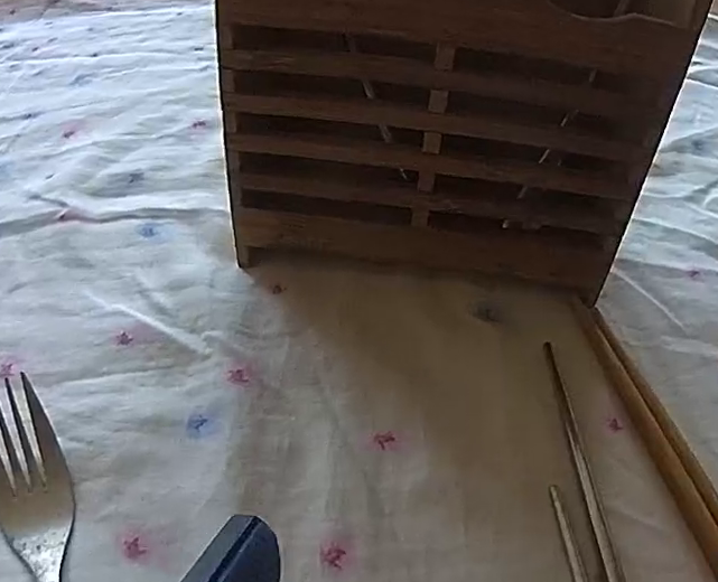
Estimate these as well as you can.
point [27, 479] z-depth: 191mm.
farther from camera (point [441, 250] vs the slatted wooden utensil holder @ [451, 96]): Point [441, 250].
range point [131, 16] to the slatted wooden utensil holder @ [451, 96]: 329mm.
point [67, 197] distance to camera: 290mm.
